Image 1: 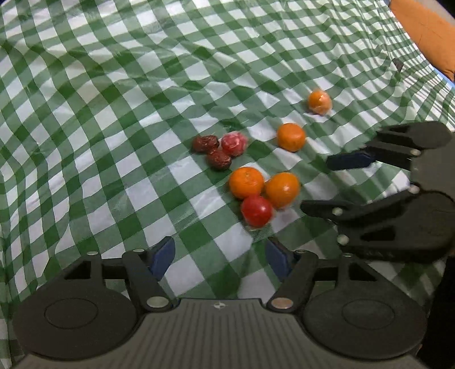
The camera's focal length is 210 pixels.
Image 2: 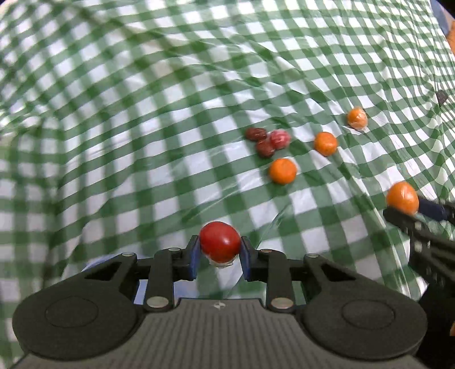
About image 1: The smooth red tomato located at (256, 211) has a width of 3.1 centimeters.
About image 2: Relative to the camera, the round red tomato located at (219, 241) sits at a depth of 13.9 centimeters.
